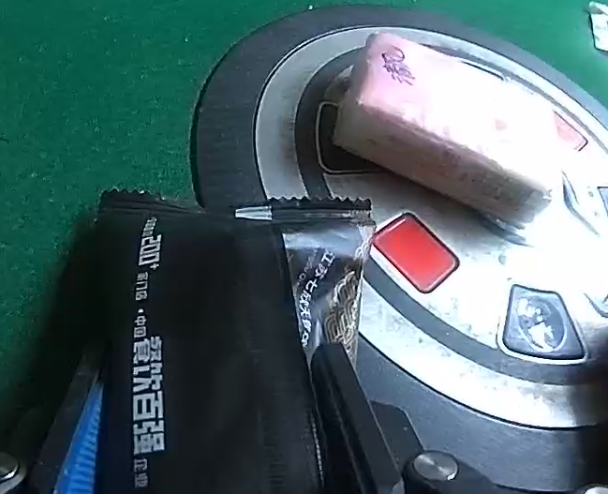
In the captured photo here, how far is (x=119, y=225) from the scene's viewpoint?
122mm

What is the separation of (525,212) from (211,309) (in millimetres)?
113

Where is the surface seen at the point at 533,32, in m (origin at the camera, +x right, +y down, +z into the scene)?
(0.133, -0.116, 0.292)

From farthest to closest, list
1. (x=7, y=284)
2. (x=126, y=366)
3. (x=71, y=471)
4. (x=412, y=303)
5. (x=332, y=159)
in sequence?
(x=332, y=159)
(x=412, y=303)
(x=7, y=284)
(x=126, y=366)
(x=71, y=471)

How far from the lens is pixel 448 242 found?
17.1 cm

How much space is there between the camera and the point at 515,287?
6.61 inches

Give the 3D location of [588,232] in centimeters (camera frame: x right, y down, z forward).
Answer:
(10.5, -0.4, 19.4)

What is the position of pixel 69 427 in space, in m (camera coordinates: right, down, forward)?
(-0.035, 0.028, 0.081)

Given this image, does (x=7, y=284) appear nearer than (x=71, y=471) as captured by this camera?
No

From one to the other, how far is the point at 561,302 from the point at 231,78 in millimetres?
132

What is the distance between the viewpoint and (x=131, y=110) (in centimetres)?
17.0

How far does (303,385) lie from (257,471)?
0.058 ft

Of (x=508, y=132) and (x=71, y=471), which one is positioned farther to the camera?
(x=508, y=132)

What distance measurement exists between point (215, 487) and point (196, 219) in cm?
6.0

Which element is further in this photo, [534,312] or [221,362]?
[534,312]

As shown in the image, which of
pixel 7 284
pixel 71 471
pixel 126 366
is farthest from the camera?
pixel 7 284

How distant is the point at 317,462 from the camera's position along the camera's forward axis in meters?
0.09

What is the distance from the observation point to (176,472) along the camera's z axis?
0.281 ft

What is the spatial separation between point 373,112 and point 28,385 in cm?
11.7

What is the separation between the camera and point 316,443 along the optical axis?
92 mm

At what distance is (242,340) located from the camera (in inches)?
3.96

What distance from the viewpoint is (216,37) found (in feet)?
0.67

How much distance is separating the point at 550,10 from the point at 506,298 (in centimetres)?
25.0
